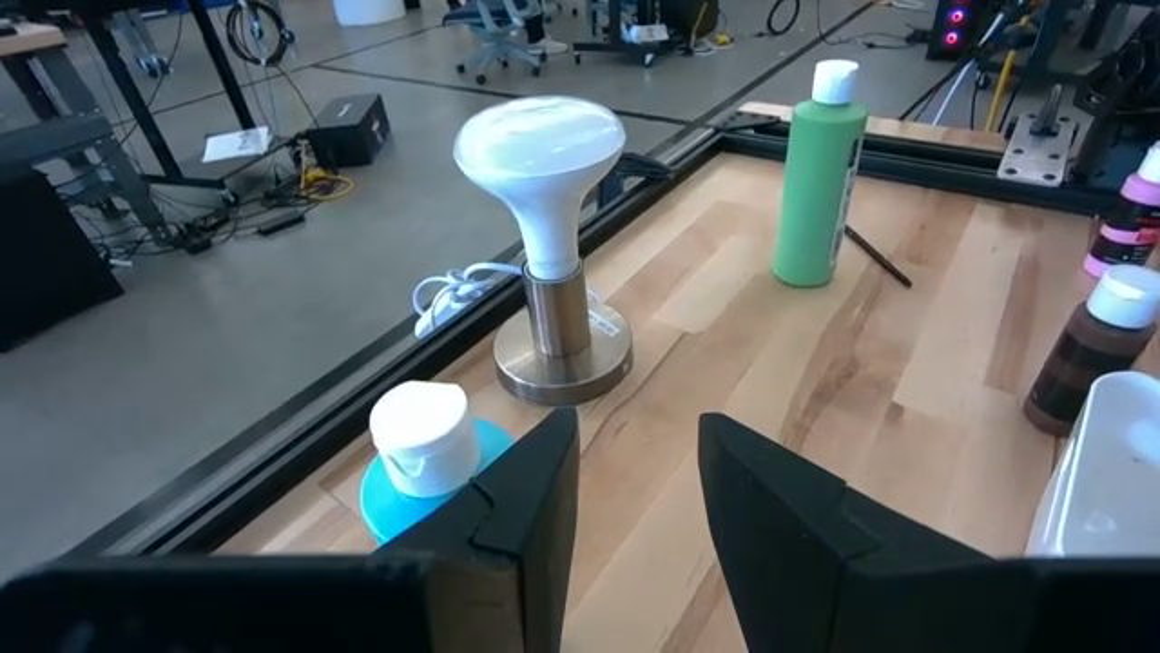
Judging by the image, how wide do you think the teal bottle is? A rough figure will do.
Answer: Probably around 5 cm.
What's the z-distance of the teal bottle from the camera? A rough figure will do.
Answer: Roughly 39 cm.
I need the length of the teal bottle. A rough figure will do.
Answer: I'd say 16 cm.
